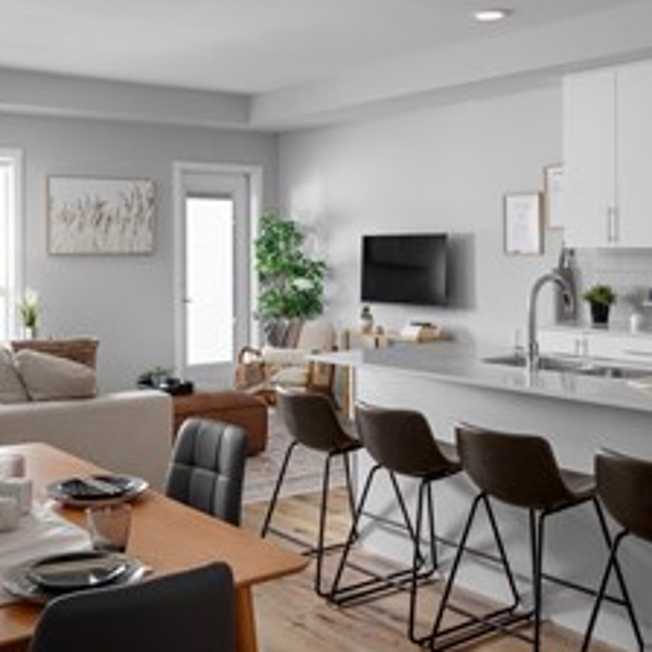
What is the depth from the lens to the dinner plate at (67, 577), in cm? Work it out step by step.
Edge pixels: (5, 590), (136, 559)
Real size across the line of sight ≈ 26.1 cm
Size in pixels = √((136 - 5)² + (590 - 559)²) = 135 px
Focal length ≈ 1010 px
Distance from the camera = focal length · real size / size in pixels = 1010 · 26.1 / 135 = 195.3 cm
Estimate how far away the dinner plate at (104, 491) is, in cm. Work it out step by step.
Edge pixels: (48, 494), (149, 485)
Real size across the line of sight ≈ 26.5 cm
Size in pixels = √((149 - 48)² + (494 - 485)²) = 101 px
Distance from the camera = focal length · real size / size in pixels = 1010 · 26.5 / 101 = 265.0 cm
